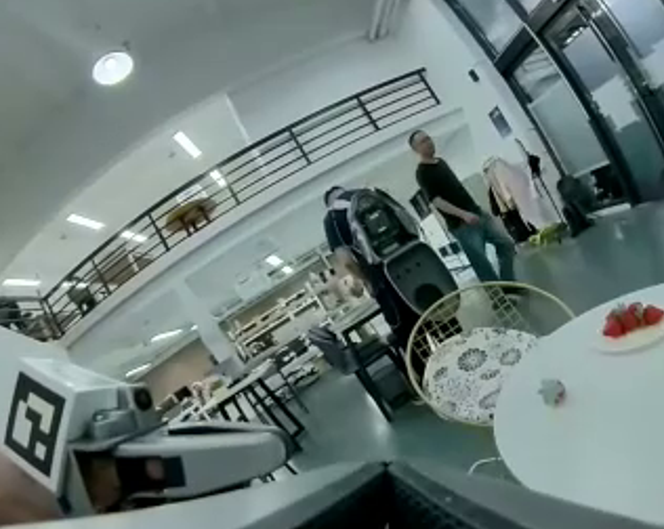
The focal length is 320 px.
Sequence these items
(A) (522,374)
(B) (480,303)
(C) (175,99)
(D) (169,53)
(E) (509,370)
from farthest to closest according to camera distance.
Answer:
(C) (175,99), (D) (169,53), (B) (480,303), (E) (509,370), (A) (522,374)

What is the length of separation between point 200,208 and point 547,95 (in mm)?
5188

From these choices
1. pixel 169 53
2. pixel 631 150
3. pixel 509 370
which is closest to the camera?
pixel 509 370

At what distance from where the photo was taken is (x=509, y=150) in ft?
13.50

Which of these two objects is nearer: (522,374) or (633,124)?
(522,374)

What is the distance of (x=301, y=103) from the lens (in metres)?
5.05

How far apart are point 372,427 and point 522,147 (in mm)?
4050

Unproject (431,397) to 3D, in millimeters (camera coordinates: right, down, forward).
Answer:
(272, 370, 798)

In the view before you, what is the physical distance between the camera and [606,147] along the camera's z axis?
9.373ft

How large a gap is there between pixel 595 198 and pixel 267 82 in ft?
17.16

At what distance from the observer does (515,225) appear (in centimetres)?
421.9

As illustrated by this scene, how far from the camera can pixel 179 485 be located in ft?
0.54

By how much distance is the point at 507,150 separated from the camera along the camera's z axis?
4.16 m

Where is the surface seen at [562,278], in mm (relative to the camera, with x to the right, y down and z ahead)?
(2130, 66, 2491)

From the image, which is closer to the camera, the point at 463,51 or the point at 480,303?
the point at 480,303

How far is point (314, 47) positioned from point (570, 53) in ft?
12.59

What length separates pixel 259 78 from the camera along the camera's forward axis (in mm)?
5061

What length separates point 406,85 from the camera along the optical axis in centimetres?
499.4

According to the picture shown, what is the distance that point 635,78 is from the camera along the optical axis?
2186 millimetres

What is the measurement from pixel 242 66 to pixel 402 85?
8.332 feet

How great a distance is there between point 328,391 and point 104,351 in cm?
410.4

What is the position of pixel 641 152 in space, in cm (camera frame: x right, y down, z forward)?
(329.9, -141.9, 248.0)
